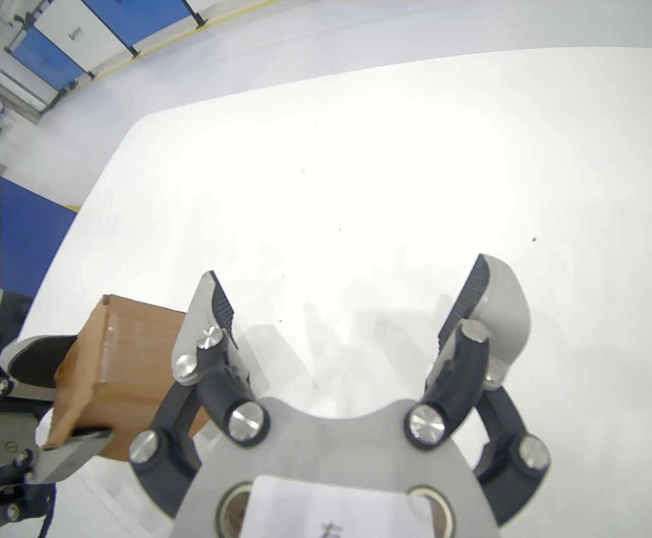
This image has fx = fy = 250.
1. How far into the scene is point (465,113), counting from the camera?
26 cm
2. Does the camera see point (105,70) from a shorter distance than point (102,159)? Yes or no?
no
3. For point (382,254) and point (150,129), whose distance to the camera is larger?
point (150,129)
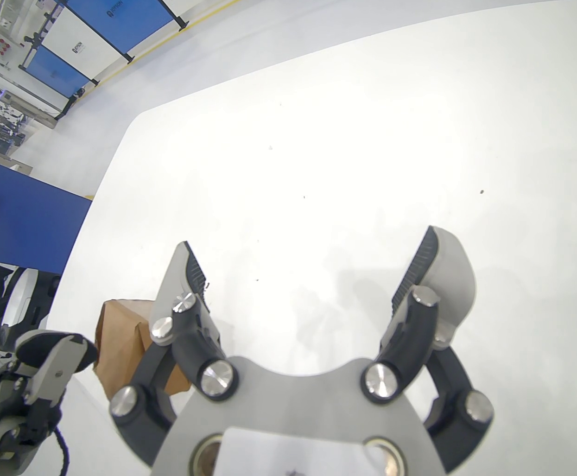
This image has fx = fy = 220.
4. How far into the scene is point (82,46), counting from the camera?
302 cm
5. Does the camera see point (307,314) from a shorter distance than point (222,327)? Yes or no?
yes
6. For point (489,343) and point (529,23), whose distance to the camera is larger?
point (529,23)
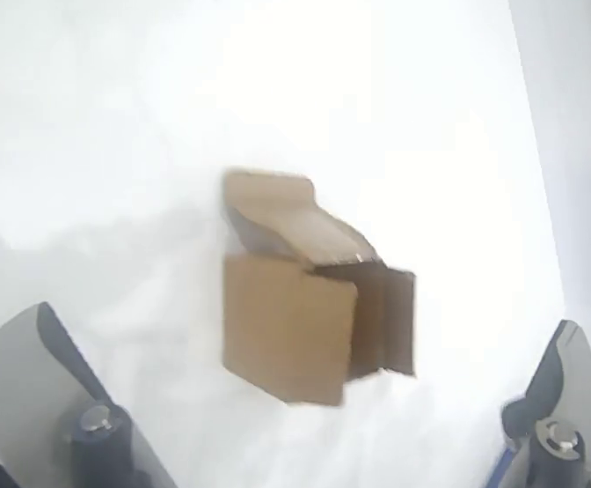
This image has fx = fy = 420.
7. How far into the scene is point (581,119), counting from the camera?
224 cm
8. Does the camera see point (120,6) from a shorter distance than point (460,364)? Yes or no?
yes
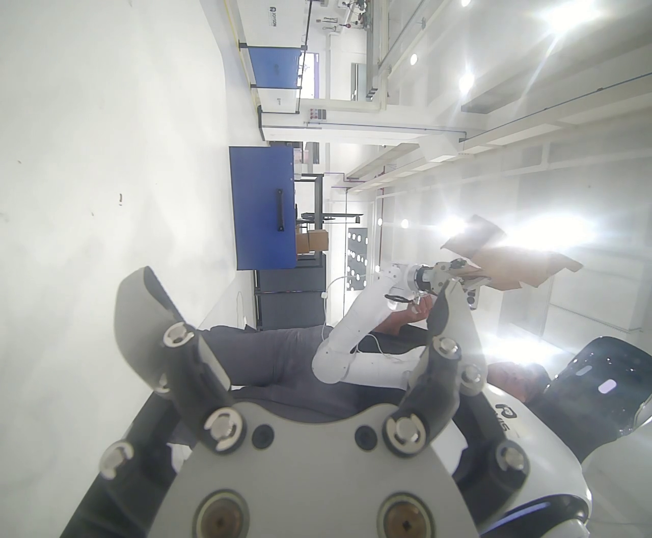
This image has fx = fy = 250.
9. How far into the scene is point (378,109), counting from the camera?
536 cm
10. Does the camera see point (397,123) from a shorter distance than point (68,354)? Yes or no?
no
